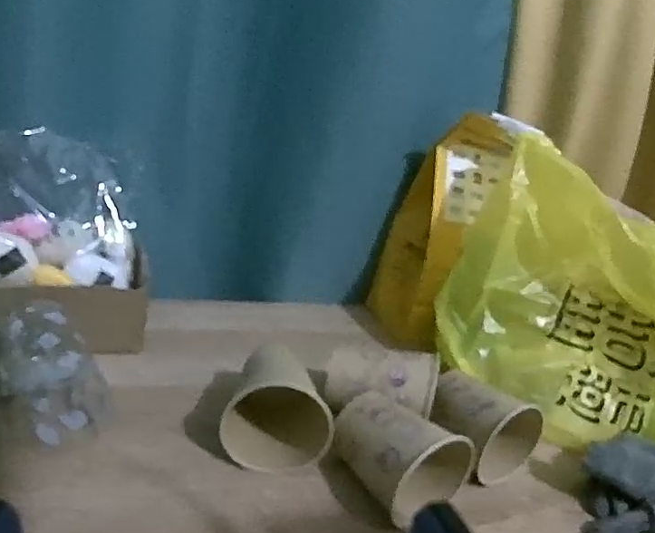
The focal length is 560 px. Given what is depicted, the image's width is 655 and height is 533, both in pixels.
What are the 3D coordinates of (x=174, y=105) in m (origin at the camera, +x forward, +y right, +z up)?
(0.530, -0.146, 0.166)

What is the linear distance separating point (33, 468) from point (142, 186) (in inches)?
12.72

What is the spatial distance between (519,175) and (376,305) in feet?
0.80

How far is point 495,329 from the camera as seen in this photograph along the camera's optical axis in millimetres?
513

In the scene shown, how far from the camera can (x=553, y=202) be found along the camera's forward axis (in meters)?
0.47

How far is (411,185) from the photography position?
1.966 feet

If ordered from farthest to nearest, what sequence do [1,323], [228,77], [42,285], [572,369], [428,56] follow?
[428,56] > [228,77] > [572,369] > [42,285] > [1,323]

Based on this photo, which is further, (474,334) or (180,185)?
(180,185)

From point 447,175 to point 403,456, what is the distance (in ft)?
1.09

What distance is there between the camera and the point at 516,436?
431 millimetres

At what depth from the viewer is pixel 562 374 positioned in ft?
1.61

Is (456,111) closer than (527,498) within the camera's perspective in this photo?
No

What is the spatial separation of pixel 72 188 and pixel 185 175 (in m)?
0.14

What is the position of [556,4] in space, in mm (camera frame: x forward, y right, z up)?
(629, 312, 347)

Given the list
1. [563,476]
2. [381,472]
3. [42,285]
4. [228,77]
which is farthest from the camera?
[228,77]

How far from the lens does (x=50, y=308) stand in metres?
0.36

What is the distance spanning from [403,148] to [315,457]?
35.3 cm

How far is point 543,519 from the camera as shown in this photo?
38.1 centimetres

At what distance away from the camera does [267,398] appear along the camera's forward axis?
0.41m

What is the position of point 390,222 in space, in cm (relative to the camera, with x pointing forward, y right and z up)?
(63.4, 7.2, 5.1)

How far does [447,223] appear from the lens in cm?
57.5

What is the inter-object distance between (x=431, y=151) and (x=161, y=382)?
35.2 centimetres

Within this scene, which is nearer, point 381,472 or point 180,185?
point 381,472
